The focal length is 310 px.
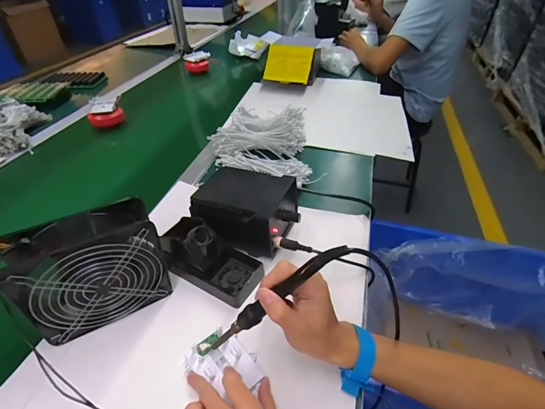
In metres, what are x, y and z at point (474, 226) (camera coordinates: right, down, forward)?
(1.113, 0.119, 1.736)

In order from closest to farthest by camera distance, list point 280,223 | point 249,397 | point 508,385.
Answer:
point 249,397 → point 508,385 → point 280,223

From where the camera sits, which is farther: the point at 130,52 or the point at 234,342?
the point at 130,52

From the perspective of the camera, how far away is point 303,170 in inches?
24.94

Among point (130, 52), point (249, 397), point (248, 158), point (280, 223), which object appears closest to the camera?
point (249, 397)

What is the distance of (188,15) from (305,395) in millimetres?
1807

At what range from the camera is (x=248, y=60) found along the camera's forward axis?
1.253m

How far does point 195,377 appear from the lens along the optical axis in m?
0.352

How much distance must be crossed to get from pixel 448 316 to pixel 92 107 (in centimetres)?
108.0

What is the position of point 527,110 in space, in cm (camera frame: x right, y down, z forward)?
(145.9, -54.1, 180.5)

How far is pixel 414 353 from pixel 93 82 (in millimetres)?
1148

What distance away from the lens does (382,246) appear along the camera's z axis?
2.589 feet

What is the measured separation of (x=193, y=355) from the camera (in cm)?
37.2

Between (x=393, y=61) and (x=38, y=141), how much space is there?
44.18 inches

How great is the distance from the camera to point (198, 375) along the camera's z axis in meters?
0.353

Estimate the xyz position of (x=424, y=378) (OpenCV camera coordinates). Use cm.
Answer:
(16.6, 19.0, 34.4)

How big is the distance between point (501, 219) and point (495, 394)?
1.595 meters

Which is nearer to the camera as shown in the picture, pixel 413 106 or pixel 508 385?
pixel 508 385

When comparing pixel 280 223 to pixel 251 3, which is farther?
pixel 251 3

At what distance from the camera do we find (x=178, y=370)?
1.248ft

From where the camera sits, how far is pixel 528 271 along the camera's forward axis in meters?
0.698

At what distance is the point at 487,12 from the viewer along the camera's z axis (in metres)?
2.091

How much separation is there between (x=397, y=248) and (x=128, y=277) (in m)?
0.618
